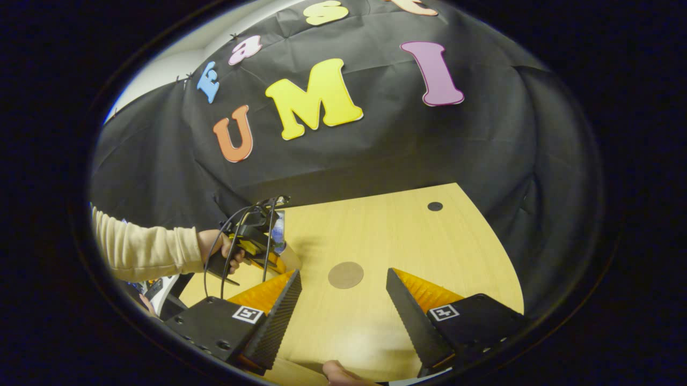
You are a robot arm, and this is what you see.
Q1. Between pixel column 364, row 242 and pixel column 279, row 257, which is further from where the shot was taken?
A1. pixel column 364, row 242

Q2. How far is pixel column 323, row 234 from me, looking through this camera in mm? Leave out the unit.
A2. 557

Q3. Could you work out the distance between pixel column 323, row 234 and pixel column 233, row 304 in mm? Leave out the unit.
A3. 496

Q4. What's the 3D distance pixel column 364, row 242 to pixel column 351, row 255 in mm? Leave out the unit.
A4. 57

